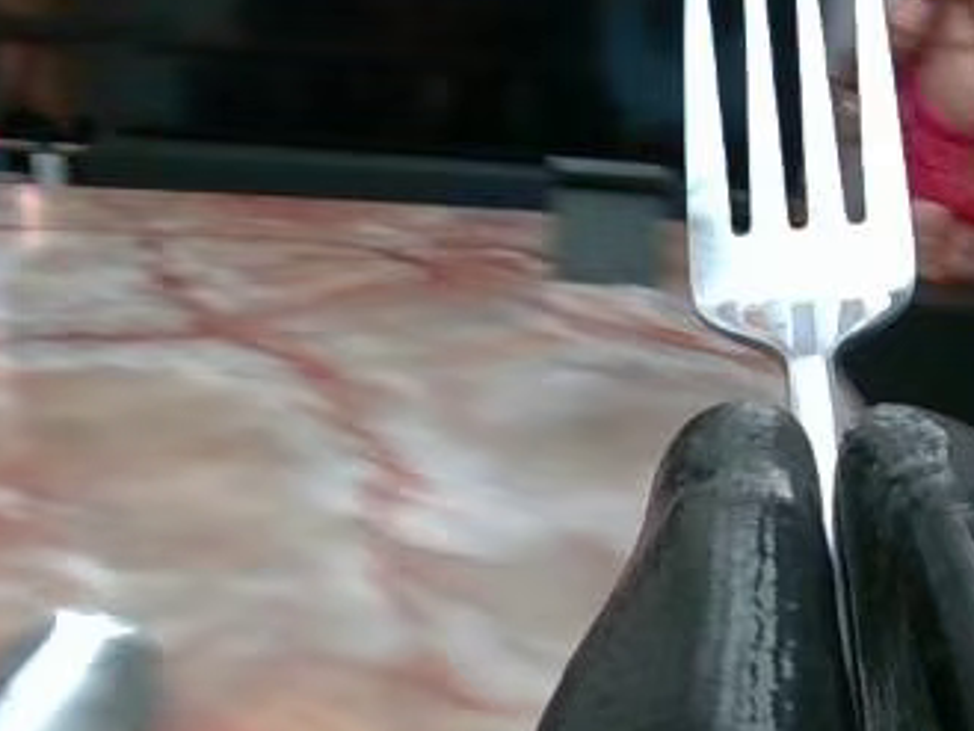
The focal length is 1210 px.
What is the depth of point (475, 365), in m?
0.525
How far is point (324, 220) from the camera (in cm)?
77.3
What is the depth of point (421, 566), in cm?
35.3
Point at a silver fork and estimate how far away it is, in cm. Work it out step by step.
Location: (786, 285)
Endpoints: (690, 243), (911, 218)
Span in pixels = √((911 − 690)² + (243 − 218)²) = 222 px
Actual span ≈ 2.3 cm
Depth = focal length × actual span ÷ span in pixels = 1210 × 2.3 ÷ 222 = 12.5 cm
